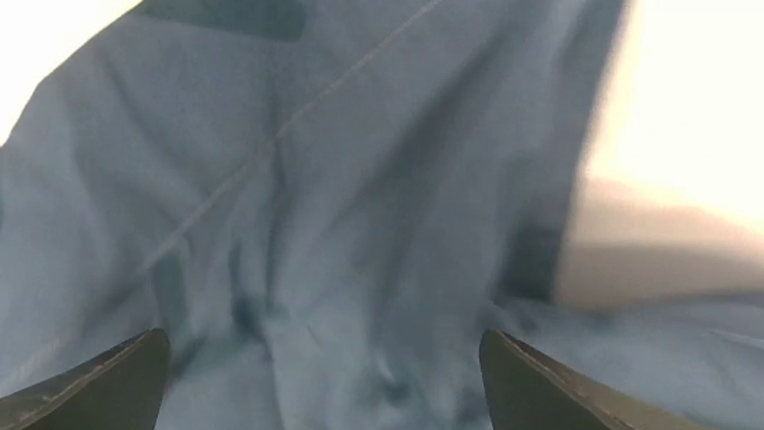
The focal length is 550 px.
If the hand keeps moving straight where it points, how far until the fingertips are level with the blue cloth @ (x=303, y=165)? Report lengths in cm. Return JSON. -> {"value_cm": 6.2}
